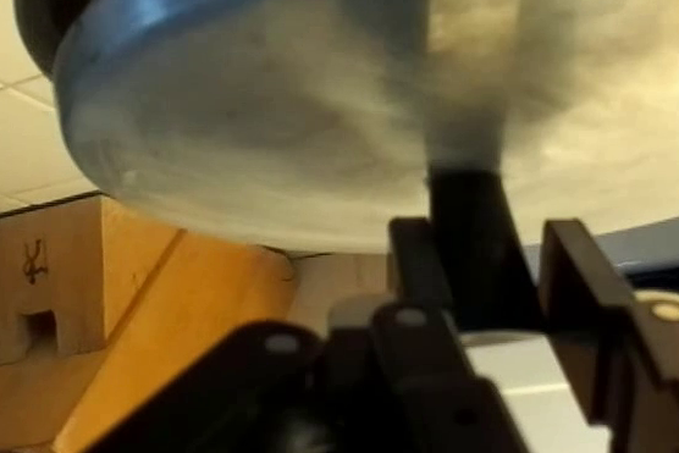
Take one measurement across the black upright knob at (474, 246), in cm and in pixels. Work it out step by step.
Actual span ≈ 1.5 cm
Edge pixels: (439, 255), (518, 236)
Span in pixels = √((518 - 439)² + (255 - 236)²) = 81 px
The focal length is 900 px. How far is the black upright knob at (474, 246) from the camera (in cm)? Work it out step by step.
Distance from the camera = focal length · actual span / span in pixels = 900 · 1.5 / 81 = 16.7 cm
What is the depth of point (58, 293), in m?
0.486
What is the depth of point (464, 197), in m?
0.161
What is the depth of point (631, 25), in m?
0.122
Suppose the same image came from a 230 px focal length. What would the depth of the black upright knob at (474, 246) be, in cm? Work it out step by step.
Distance from the camera = focal length · actual span / span in pixels = 230 · 1.5 / 81 = 4.3 cm
